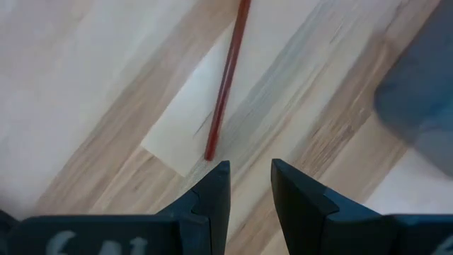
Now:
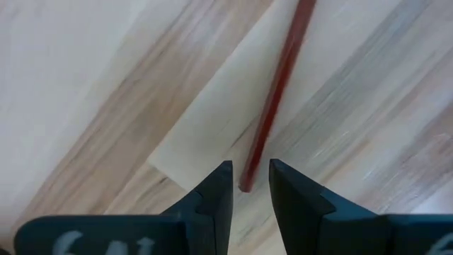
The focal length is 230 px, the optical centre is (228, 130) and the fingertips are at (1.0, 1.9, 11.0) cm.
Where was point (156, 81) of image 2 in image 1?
[146, 89]
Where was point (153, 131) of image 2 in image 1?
[144, 124]
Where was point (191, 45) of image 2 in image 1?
[169, 66]
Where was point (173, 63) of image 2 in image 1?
[157, 78]
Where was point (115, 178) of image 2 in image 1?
[116, 160]
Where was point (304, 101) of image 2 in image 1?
[241, 100]
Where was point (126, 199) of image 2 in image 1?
[123, 176]
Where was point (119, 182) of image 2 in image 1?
[120, 162]
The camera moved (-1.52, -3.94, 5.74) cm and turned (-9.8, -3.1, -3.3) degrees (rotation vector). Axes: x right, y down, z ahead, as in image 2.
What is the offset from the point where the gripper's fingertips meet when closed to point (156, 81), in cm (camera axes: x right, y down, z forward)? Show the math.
In image 1: (146, 89)
Lens distortion: small
Corrected for the turn = (146, 89) rotated by (9.8, 3.1, 3.3) degrees = (160, 43)
Shift in y = 43 - 81 = -38 px
Pixels from centre = 43 - 130 = -87 px
Depth = (focal length * move down - pixels from centre * move ahead) / shift = (230 * (-3.94) - (-87) * 5.74) / (-38) = (-906.2 - (-499.38)) / (-38) = -406.82 / (-38) = 10.7 cm
Right of the camera = (x - centre x) * depth / focal length = (156 - 228) * 10.7 / 230 = -3.3 cm
Down from the camera = (y - centre y) * depth / focal length = (81 - 130) * 10.7 / 230 = -2.3 cm
Offset = (right, down, depth) - fingertips = (-3.3, -2.3, 10.7) - (1.0, 1.9, 11.0) = (-4.3, -4.2, -0.3) cm
Would the fingertips close on that exact spot? no
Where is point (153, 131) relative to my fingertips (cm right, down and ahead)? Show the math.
In image 1: (144, 124)
Lens distortion: small
Corrected for the turn = (144, 124) rotated by (9.8, 3.1, 3.3) degrees = (158, 80)
Shift in y = 80 - 131 = -51 px
Pixels from centre = 80 - 130 = -50 px
Depth = (focal length * move down - pixels from centre * move ahead) / shift = (230 * (-3.94) - (-50) * 5.74) / (-51) = (-906.2 - (-287)) / (-51) = -619.2 / (-51) = 12.1 cm
Right of the camera = (x - centre x) * depth / focal length = (153 - 228) * 12.1 / 230 = -3.9 cm
Down from the camera = (y - centre y) * depth / focal length = (131 - 130) * 12.1 / 230 = 0.1 cm
Offset = (right, down, depth) - fingertips = (-3.9, 0.1, 12.1) - (1.0, 1.9, 11.0) = (-4.9, -1.8, 1.1) cm
Would the fingertips close on that exact spot? no
